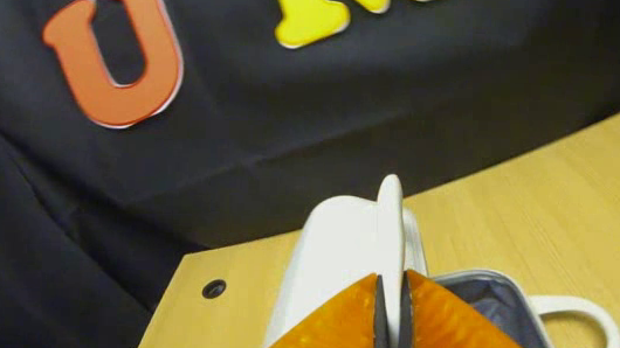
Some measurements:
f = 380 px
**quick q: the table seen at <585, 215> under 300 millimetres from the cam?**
no

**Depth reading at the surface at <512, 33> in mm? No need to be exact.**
441 millimetres

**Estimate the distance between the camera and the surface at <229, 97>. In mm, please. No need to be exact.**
569 millimetres

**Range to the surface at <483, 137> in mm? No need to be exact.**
549 millimetres

